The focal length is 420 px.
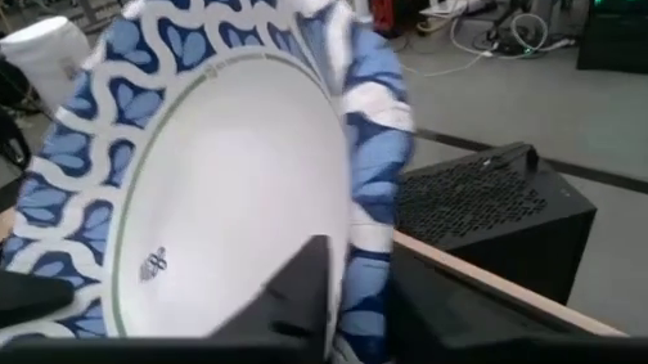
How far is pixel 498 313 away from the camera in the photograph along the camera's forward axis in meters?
0.07

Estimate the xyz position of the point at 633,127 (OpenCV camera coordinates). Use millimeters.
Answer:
(1152, -202, 1593)

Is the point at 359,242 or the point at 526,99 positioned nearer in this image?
the point at 359,242

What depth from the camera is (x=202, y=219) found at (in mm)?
172

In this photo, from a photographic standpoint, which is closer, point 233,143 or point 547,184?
point 233,143

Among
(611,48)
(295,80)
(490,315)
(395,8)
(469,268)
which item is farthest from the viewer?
(395,8)

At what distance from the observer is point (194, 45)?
0.17 metres

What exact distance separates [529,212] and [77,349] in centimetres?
80.1

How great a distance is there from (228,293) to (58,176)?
0.10 meters

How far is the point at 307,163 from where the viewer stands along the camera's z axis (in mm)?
137

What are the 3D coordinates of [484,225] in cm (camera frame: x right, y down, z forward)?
(27.7, 7.6, 73.3)

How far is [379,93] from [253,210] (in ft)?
0.27

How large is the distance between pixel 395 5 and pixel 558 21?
2.996 ft

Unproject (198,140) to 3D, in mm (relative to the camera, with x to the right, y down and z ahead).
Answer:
(-55, -18, 179)

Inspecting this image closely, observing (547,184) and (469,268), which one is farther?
(547,184)

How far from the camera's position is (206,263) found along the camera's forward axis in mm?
166

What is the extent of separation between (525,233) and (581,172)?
95.0cm

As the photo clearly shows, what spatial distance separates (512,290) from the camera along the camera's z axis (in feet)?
1.15

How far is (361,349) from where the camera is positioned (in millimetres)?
77

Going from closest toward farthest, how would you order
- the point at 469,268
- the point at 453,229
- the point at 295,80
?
the point at 295,80
the point at 469,268
the point at 453,229

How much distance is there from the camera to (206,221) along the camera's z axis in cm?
17.0

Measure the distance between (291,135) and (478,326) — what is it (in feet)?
0.31

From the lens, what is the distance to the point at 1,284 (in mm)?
160
